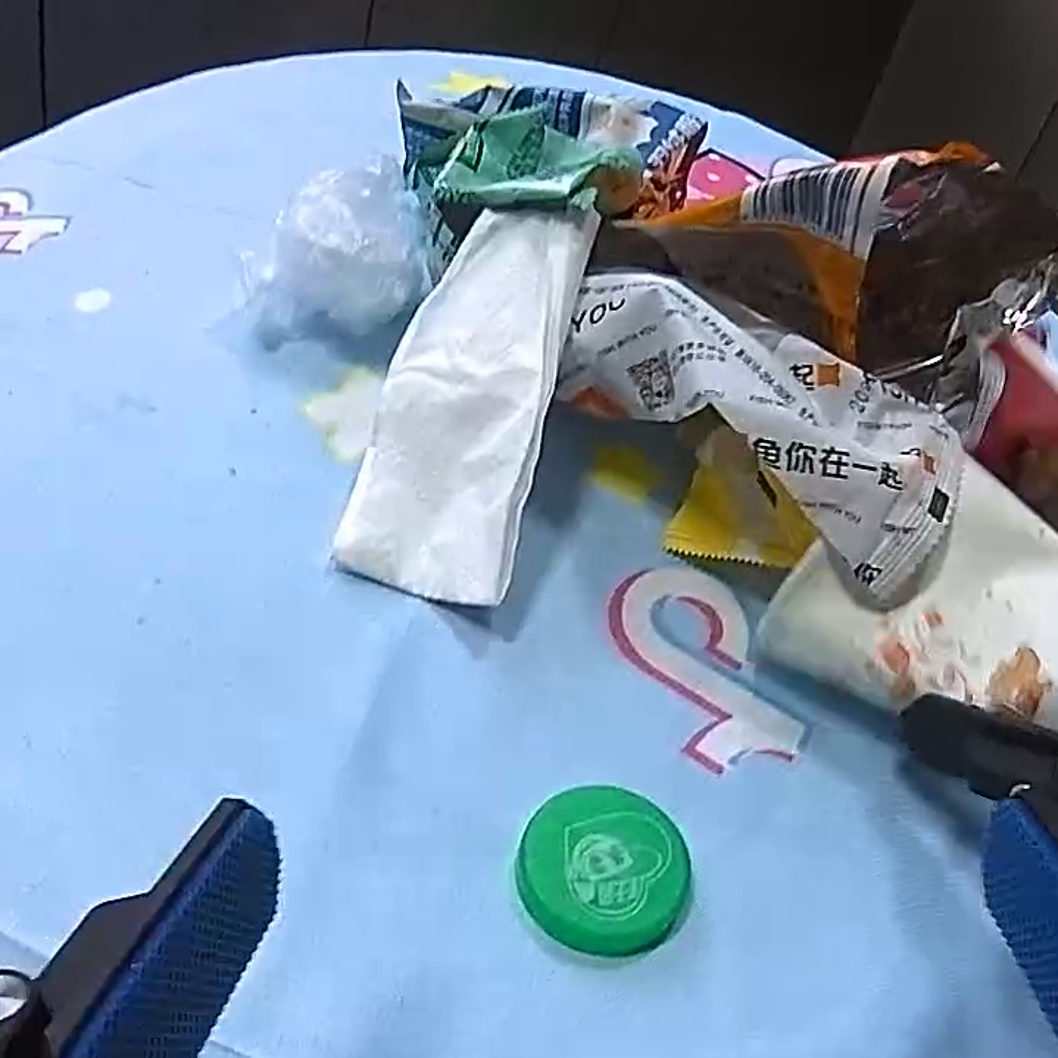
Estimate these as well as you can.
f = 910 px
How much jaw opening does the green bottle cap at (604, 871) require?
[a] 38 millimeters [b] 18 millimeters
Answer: a
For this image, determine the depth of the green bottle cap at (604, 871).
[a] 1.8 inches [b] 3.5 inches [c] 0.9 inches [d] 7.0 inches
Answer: d
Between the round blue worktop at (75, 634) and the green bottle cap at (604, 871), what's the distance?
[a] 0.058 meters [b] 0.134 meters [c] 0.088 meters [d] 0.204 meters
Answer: b
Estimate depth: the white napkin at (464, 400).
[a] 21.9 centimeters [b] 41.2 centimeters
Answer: a
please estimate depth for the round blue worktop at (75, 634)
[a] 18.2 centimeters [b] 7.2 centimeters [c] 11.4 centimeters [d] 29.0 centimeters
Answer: a
